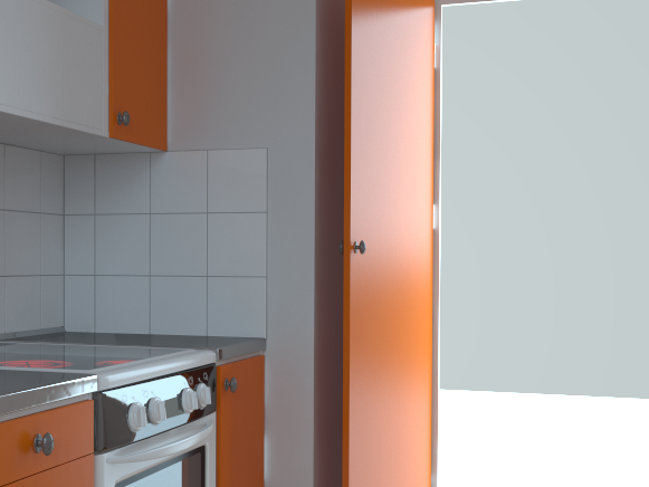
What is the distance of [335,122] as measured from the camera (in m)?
3.03

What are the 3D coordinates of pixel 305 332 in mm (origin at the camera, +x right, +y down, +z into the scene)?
(-55, 254, 2824)

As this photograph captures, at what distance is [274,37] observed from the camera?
9.41 feet

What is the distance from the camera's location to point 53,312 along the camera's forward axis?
9.79 ft

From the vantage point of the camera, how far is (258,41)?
9.45 ft

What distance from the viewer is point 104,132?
8.53ft

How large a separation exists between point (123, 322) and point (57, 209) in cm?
40

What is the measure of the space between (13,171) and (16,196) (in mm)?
70

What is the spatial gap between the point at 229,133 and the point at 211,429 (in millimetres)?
940

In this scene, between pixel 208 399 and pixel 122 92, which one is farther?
pixel 122 92

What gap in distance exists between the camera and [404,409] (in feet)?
10.7

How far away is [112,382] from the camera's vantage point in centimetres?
197

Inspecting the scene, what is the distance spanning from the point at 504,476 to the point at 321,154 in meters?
7.85

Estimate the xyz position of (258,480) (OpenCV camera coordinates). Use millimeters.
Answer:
(-188, 676, 2790)

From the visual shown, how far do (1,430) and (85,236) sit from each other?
1.47 meters

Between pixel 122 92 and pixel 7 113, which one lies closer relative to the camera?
pixel 7 113

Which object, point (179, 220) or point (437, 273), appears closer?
point (179, 220)

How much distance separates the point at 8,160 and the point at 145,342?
0.66 metres

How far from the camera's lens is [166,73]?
2.94 m

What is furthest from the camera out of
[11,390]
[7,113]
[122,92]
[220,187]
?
[220,187]

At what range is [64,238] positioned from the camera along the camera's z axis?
3.05 metres

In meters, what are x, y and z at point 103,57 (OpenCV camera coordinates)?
(-0.58, -0.49, 2.60)

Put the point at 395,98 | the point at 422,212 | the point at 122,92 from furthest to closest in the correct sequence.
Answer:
the point at 422,212
the point at 395,98
the point at 122,92
